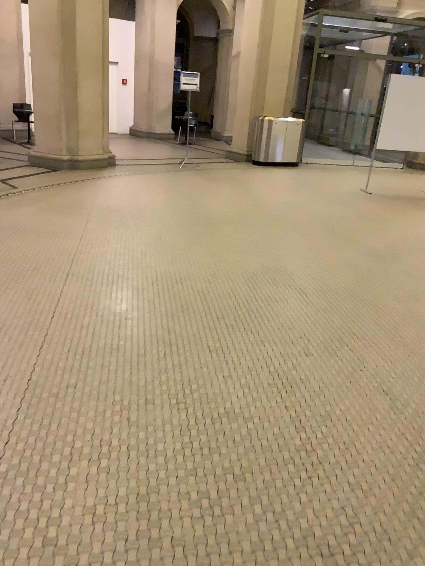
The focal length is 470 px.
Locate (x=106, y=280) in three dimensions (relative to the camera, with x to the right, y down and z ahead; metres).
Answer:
(-0.83, 0.03, 3.72)

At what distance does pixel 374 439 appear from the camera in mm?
2215

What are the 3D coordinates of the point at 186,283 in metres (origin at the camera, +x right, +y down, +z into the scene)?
(-0.21, 0.05, 3.82)

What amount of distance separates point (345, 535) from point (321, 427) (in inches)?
23.5

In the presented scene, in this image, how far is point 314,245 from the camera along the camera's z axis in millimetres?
4992

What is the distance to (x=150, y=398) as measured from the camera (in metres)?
2.38

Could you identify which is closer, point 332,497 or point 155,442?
point 332,497

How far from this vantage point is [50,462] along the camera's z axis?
6.30ft

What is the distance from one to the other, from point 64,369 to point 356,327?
6.50 feet

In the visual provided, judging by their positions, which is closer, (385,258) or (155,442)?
(155,442)

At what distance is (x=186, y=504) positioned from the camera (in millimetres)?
1788

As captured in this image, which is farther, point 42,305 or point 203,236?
point 203,236

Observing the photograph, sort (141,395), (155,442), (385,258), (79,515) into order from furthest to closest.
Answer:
1. (385,258)
2. (141,395)
3. (155,442)
4. (79,515)

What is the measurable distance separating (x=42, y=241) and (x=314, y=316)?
105 inches

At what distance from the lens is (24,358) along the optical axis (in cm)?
262

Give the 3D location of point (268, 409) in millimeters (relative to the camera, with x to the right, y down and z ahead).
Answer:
(283, 667, 2369)

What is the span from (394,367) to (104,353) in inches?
68.2

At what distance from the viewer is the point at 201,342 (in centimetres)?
295

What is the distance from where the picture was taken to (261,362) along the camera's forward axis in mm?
2781

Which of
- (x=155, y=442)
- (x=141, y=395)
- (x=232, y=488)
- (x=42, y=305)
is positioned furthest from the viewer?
(x=42, y=305)

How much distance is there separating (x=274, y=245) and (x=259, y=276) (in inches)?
35.6

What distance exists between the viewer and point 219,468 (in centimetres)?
196

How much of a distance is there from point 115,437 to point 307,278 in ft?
8.21
